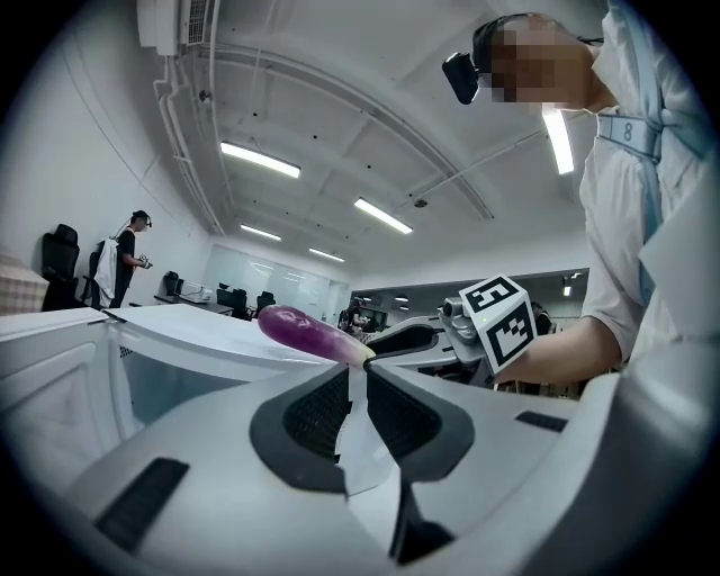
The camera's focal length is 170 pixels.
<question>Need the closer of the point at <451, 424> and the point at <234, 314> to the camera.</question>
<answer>the point at <451, 424></answer>
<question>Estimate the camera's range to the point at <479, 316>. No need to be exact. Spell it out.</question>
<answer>fifteen centimetres</answer>
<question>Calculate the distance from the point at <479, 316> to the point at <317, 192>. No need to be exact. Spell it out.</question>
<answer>four hundred twenty-two centimetres</answer>
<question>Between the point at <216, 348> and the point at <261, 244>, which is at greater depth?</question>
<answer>the point at <261, 244></answer>
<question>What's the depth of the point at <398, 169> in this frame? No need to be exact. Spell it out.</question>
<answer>two hundred sixty centimetres</answer>
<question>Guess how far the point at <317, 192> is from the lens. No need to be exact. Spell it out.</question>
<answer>three hundred fifty-nine centimetres</answer>
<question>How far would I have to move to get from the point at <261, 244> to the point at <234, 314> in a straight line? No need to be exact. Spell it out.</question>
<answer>two hundred forty-five centimetres</answer>
